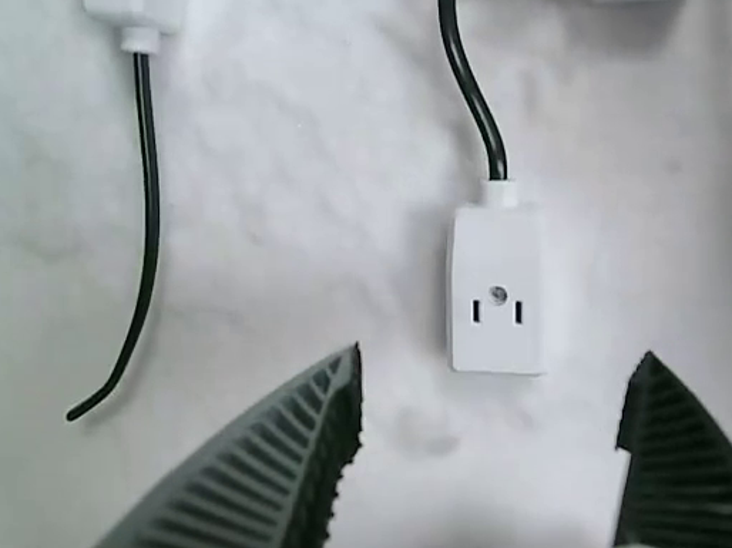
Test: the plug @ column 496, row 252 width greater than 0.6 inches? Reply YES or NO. YES
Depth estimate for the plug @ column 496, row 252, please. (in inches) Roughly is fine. About 7 inches from the camera.
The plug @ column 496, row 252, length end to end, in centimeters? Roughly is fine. Maybe 5 centimeters.
